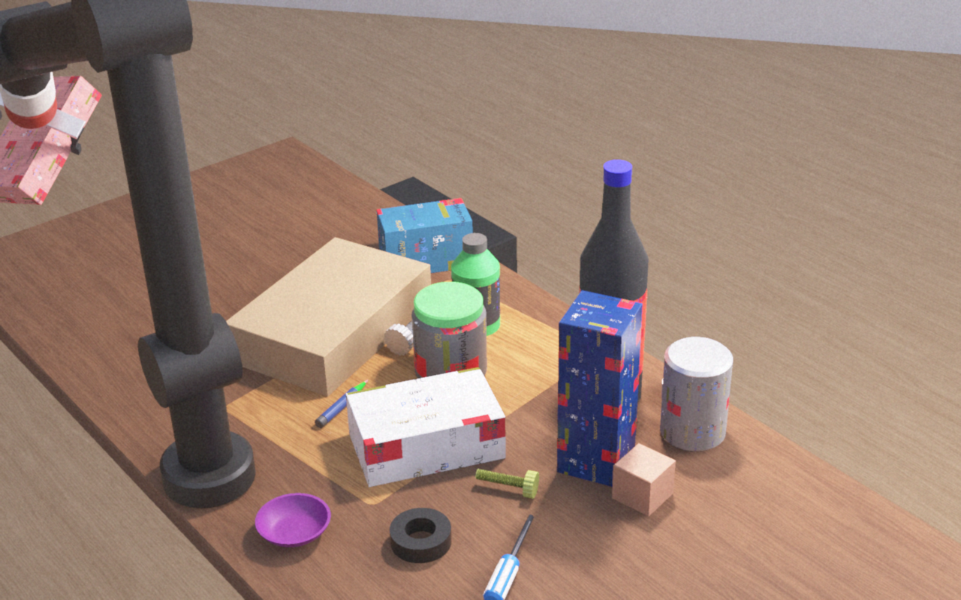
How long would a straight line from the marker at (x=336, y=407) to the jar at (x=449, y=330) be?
0.16 m

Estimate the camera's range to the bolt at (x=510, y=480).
1.48 m

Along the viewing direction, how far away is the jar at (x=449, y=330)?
1.59 m

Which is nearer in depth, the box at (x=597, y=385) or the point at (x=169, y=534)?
the box at (x=597, y=385)

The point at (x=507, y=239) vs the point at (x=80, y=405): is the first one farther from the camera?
yes

